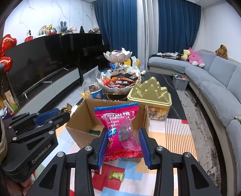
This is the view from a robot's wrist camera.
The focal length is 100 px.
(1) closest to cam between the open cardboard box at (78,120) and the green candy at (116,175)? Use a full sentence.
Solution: Comparing how far the open cardboard box at (78,120) and the green candy at (116,175) are from the camera, the nearer is the green candy.
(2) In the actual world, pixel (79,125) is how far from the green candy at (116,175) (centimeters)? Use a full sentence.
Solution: Measured point to point, pixel (79,125) and the green candy at (116,175) are 21.4 cm apart.
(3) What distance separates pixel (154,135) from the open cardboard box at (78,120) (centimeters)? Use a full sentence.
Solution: As the crow flies, pixel (154,135) to the open cardboard box at (78,120) is 31.0 cm.
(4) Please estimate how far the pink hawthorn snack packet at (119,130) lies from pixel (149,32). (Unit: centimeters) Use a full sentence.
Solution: Taking depth into account, the pink hawthorn snack packet at (119,130) and pixel (149,32) are 271.2 cm apart.
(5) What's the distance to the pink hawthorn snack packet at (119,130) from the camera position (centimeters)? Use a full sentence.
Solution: The pink hawthorn snack packet at (119,130) is at a depth of 10.6 cm.
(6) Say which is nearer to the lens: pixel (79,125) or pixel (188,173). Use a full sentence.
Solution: Comparing how far pixel (79,125) and pixel (188,173) are from the camera, the nearer is pixel (188,173).
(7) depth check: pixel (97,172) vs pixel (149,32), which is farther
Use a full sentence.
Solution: Seen from the camera, of pixel (97,172) and pixel (149,32) the further one is pixel (149,32).
